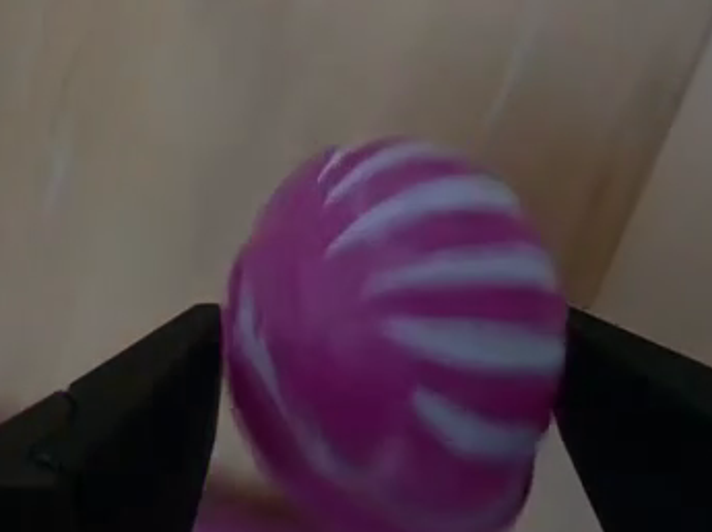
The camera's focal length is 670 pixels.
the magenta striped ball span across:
4.5 cm.
